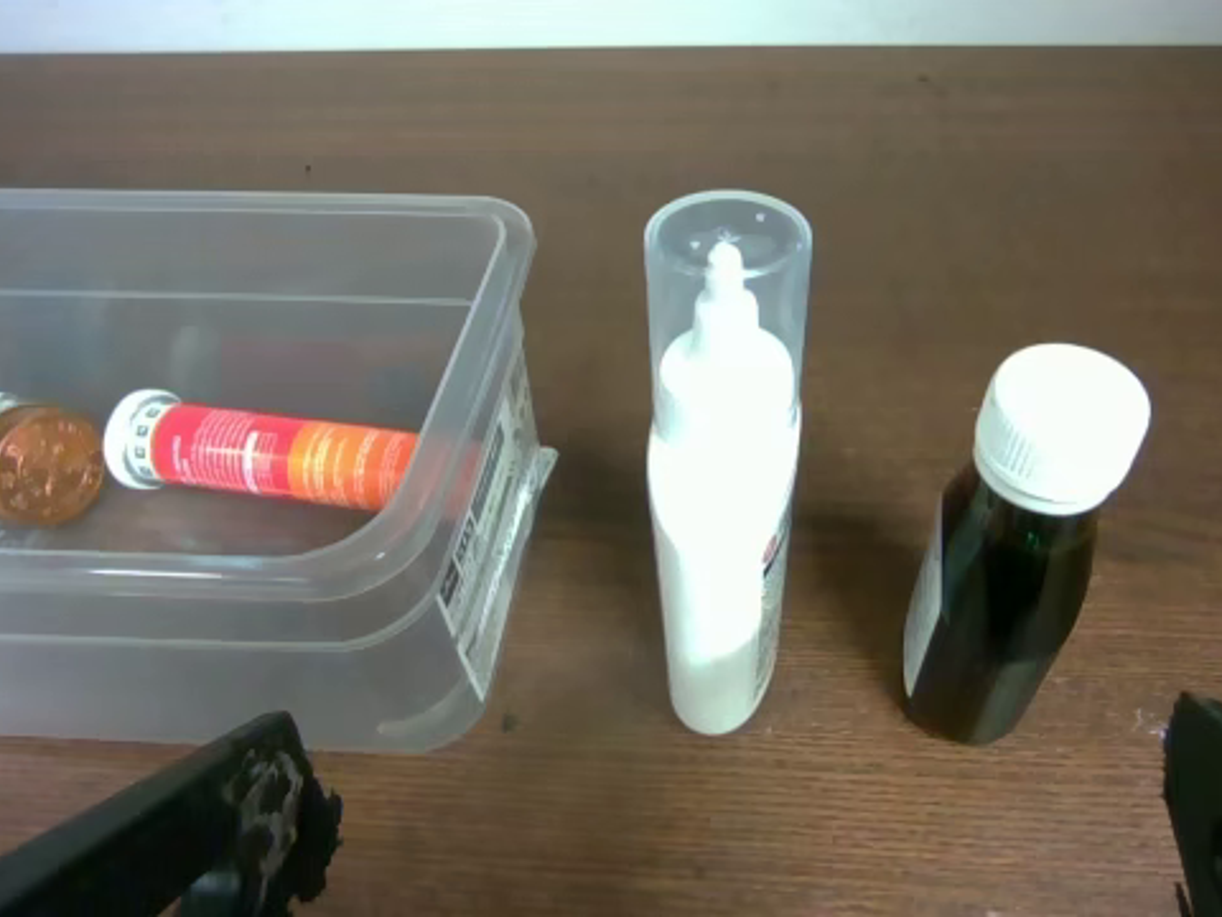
The true width of the dark green bottle near [1062, 419] is 3.3 centimetres.
To grasp the white spray bottle near [729, 238], the gripper must open about 2.9 centimetres.
By my estimate, the white spray bottle near [729, 238] is 14.9 centimetres from the camera.
